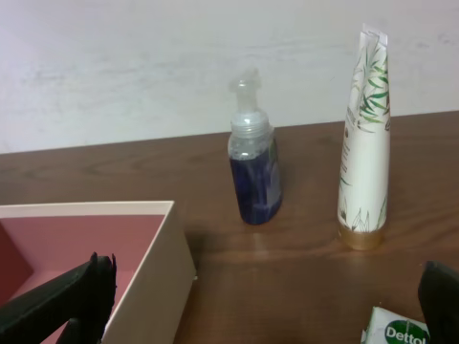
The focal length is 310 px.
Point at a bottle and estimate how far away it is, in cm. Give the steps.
Position in the image: (252, 147)
Edges: (229, 151), (275, 143)
Span in pixels = sqrt((275 - 229)^2 + (151 - 143)^2) = 47 px
Physical span ≈ 5.3 cm
Distance = focal length * physical span / span in pixels = 310 * 5.3 / 47 = 35.0 cm
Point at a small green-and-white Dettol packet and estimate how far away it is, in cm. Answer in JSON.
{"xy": [393, 329], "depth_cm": 21.6}
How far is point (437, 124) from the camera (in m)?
0.549
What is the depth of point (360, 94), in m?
0.254
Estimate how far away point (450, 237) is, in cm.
32.3
